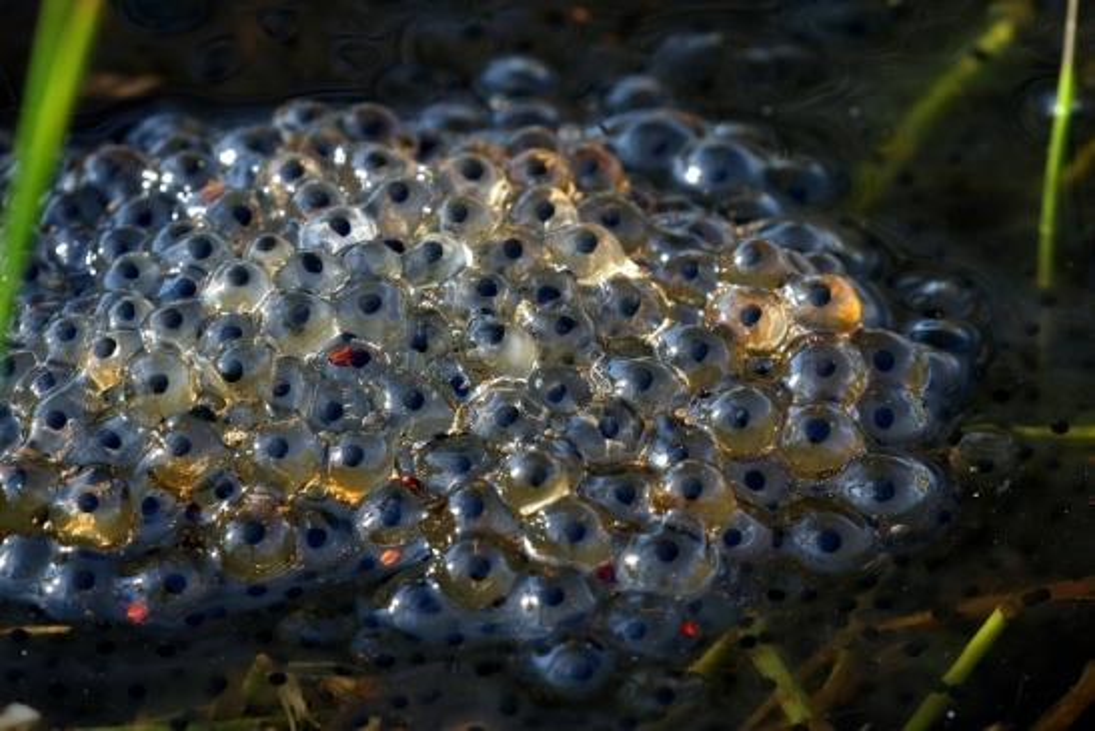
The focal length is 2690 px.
The longest measurement of the transparent jelly capsule at <895, 493> is around 1.0 centimetres.
Looking through the camera, the transparent jelly capsule at <895, 493> is about 23.0 centimetres away.
